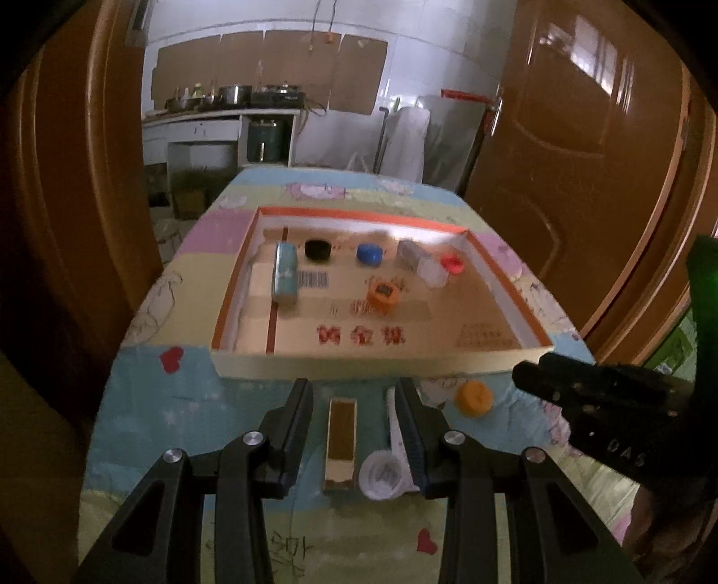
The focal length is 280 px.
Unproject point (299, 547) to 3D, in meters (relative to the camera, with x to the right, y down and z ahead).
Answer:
(-0.032, 0.131, 0.111)

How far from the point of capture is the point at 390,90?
1.55 meters

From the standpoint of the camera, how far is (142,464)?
0.383 ft

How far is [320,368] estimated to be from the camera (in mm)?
182

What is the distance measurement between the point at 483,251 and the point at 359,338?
0.752ft

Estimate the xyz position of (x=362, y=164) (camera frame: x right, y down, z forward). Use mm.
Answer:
(31, -766, 1265)

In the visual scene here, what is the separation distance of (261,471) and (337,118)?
2159 mm

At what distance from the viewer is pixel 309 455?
0.508ft

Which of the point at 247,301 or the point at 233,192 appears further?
the point at 233,192

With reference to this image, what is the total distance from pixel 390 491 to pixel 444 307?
0.19 meters

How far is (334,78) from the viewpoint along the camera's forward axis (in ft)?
4.73

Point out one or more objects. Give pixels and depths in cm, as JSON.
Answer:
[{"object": "white tube", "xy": [386, 467], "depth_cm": 14.6}, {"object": "teal box", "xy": [285, 274], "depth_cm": 25.1}, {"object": "shallow cardboard tray", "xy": [359, 360], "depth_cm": 18.0}, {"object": "gold box", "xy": [342, 438], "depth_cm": 15.3}, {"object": "orange cap", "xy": [474, 399], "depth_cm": 19.2}]

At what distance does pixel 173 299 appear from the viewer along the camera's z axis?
0.22 meters

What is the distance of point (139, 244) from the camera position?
20.4cm

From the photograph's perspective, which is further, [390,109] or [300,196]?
[390,109]

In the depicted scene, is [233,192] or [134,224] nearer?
[134,224]

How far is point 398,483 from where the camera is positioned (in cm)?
13.9

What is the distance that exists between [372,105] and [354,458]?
2.21 m
